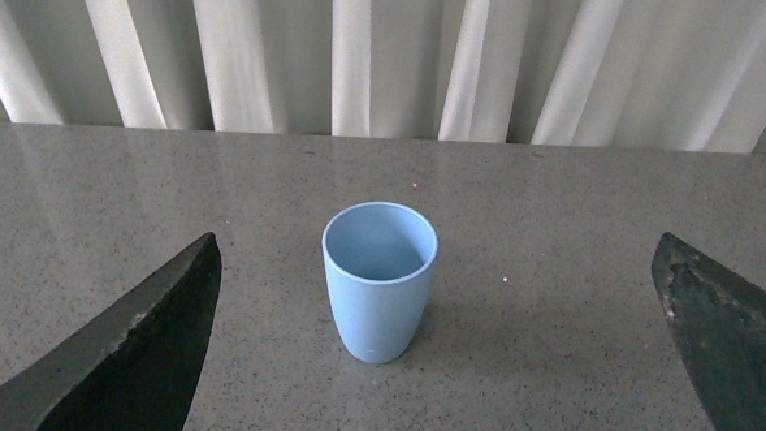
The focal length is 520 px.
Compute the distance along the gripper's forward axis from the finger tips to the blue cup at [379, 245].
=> Roughly 23.0 cm ahead of the tips.
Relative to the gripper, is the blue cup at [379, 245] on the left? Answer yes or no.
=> yes
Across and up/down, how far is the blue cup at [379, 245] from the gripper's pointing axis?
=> It's 1.2 cm left and 19.9 cm down.
